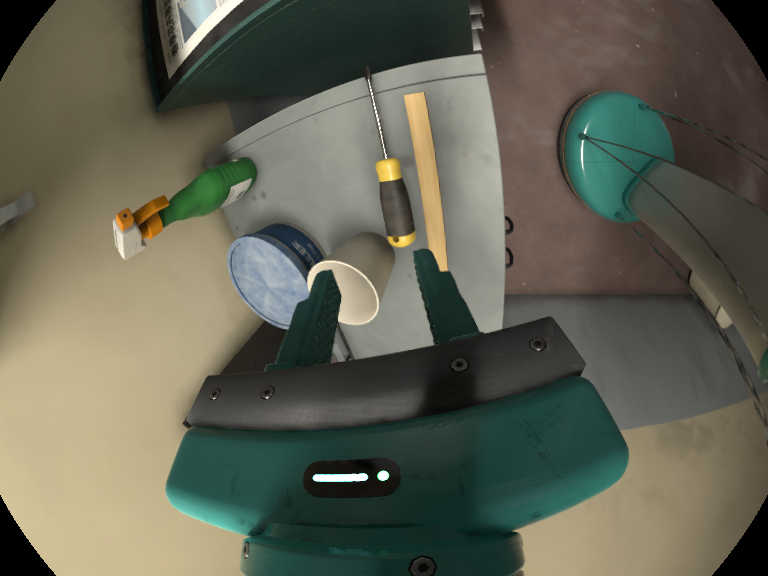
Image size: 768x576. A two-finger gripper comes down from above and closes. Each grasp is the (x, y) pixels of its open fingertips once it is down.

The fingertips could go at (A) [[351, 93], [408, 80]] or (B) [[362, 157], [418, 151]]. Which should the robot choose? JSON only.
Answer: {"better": "B", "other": "off_balance"}

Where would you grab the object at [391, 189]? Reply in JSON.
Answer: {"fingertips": [[370, 157], [407, 150]]}

